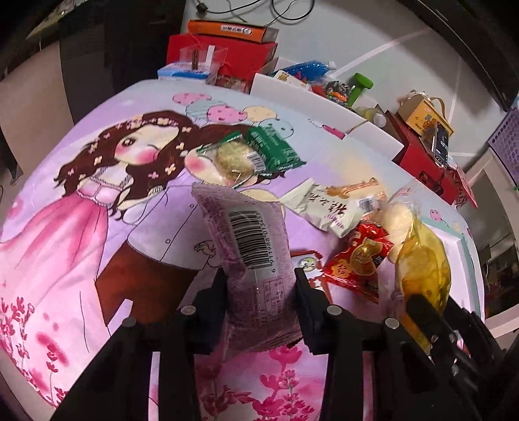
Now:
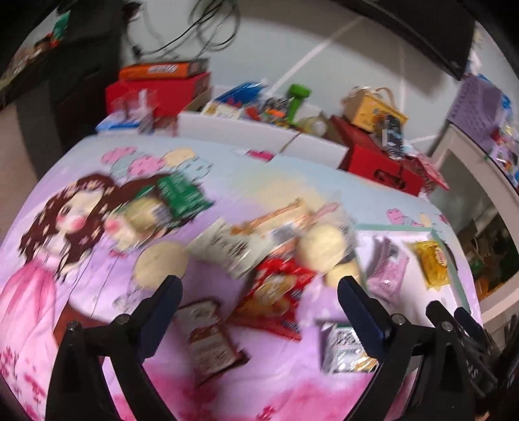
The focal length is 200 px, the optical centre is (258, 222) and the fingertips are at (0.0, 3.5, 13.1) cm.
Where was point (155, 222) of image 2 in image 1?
[252, 167]
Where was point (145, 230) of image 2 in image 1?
[239, 174]
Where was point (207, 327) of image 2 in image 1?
[312, 279]
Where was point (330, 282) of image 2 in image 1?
[392, 258]
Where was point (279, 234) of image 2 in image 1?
[365, 204]
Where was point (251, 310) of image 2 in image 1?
[346, 267]
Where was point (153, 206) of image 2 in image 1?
[248, 152]
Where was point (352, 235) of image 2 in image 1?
[418, 221]
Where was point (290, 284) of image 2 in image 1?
[379, 249]
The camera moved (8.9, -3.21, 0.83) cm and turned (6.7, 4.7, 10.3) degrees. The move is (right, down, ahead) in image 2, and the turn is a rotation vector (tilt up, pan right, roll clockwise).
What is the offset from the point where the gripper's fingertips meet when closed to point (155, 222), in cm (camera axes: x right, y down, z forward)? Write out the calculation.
Same point in image 1: (252, 167)
Lens distortion: too large to triangulate
Depth by eye ≈ 21.5 cm
Right of the camera ≈ -12.3 cm
Down from the camera ≈ -0.1 cm
From the fingertips = (right, down, depth) − fingertips = (-12.3, -0.1, 21.5) − (0.0, 3.5, 13.1) = (-12.3, -3.6, 8.4) cm
Is that point where the fingertips would close? no
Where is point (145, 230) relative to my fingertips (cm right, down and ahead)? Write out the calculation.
Same point in image 1: (239, 174)
Lens distortion: too large to triangulate
Depth by eye ≈ 20.7 cm
Right of the camera ≈ -13.3 cm
Down from the camera ≈ 0.9 cm
From the fingertips = (right, down, depth) − fingertips = (-13.3, 0.9, 20.7) − (0.0, 3.5, 13.1) = (-13.3, -2.6, 7.6) cm
Is that point where the fingertips would close? no
